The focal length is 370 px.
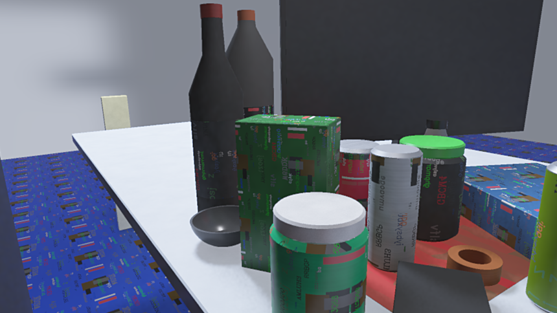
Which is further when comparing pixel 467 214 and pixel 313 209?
pixel 467 214

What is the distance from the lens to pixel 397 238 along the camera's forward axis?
0.388 meters

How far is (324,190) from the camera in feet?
1.171

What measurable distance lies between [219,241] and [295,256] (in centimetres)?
19.5

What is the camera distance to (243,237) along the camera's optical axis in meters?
0.406

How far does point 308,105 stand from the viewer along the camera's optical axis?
68.2 cm

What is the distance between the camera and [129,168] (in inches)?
32.93

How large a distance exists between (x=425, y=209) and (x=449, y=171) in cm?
5.6

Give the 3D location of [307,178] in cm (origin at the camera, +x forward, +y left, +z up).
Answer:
(36.1, -2.8, -2.1)

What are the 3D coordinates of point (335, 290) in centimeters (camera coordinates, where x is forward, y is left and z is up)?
(26.8, -4.2, -9.8)

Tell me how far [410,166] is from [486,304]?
13.6 cm

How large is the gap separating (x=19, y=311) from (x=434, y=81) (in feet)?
3.831

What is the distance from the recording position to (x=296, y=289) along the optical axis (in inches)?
10.71

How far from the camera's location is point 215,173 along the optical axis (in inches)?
20.08

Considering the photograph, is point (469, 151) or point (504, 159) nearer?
point (504, 159)

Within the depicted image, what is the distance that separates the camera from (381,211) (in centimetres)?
38.8
